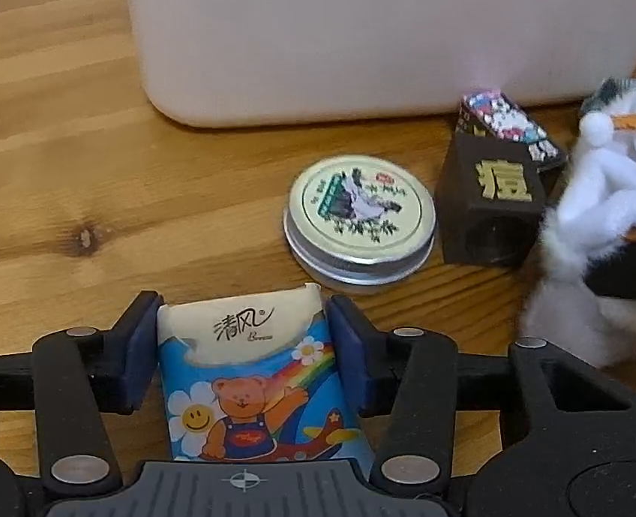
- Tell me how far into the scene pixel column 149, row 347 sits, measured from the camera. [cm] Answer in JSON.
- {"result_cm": 12.8}
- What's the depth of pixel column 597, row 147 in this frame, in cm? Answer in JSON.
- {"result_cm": 16.8}
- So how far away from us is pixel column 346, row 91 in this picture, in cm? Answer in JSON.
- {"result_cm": 23.0}
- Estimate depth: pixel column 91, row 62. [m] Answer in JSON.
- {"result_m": 0.272}
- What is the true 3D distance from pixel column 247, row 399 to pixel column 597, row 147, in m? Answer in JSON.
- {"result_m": 0.135}
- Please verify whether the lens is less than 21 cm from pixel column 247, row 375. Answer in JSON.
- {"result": true}
